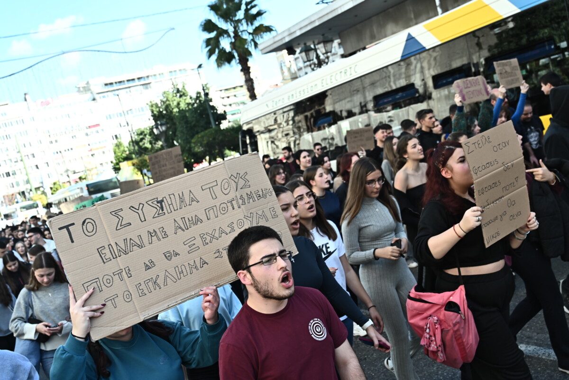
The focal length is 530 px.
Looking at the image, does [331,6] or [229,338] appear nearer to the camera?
[229,338]

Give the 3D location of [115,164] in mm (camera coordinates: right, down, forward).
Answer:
(-25250, -3789, 78688)

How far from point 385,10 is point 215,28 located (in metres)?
10.6

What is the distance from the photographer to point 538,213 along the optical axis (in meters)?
3.96

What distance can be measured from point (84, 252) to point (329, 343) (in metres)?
1.25

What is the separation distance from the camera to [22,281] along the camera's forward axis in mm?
6734

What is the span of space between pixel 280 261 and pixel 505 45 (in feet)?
30.1

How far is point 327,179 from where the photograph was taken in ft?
18.5

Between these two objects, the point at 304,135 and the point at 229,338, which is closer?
the point at 229,338

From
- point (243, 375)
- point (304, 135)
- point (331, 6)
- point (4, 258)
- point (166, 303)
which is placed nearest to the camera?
point (243, 375)

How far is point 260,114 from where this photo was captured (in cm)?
1795

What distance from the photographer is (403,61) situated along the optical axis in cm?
1207

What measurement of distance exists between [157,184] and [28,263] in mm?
5497

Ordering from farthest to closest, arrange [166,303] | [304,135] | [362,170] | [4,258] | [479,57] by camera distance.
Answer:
[304,135], [479,57], [4,258], [362,170], [166,303]

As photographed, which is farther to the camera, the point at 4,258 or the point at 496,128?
the point at 4,258

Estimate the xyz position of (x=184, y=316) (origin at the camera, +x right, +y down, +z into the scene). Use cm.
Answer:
(-59, 75, 312)

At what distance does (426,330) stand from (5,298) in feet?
15.4

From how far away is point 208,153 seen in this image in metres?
38.8

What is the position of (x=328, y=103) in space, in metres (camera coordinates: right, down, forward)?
(1.23, -2.41, 14.65)

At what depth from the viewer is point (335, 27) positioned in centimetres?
2194

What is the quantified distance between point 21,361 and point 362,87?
12.2 meters

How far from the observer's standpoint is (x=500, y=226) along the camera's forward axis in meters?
2.99

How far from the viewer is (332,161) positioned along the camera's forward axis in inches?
587
